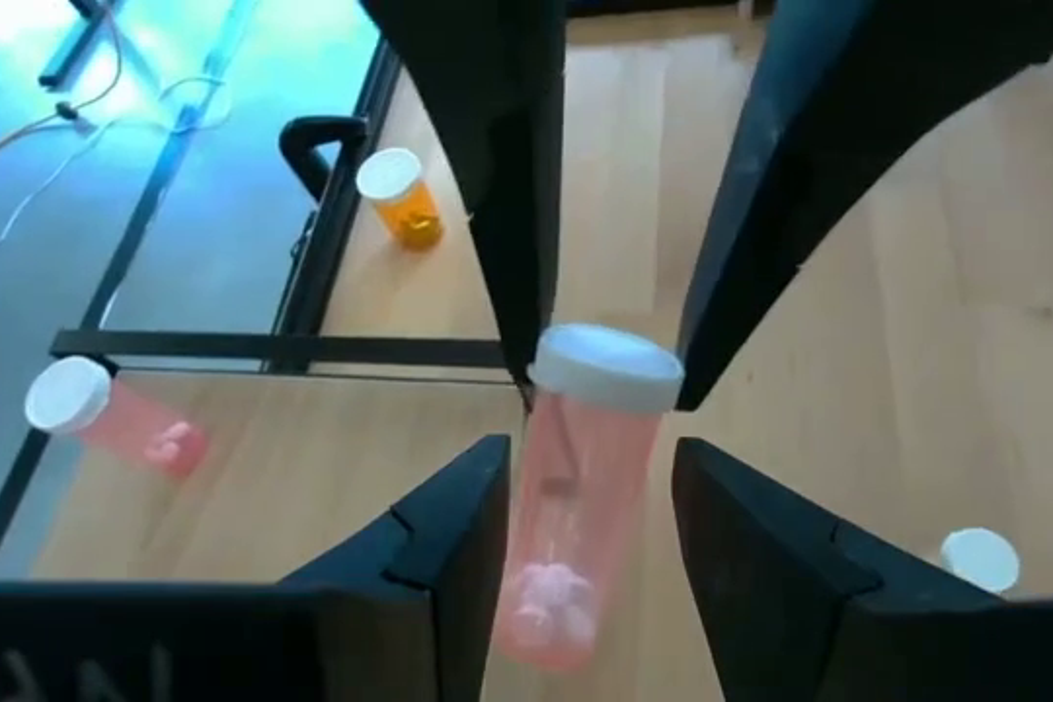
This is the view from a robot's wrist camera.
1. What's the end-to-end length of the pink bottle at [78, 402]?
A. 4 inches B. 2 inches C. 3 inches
C
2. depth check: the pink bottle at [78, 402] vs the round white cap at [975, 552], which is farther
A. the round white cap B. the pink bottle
A
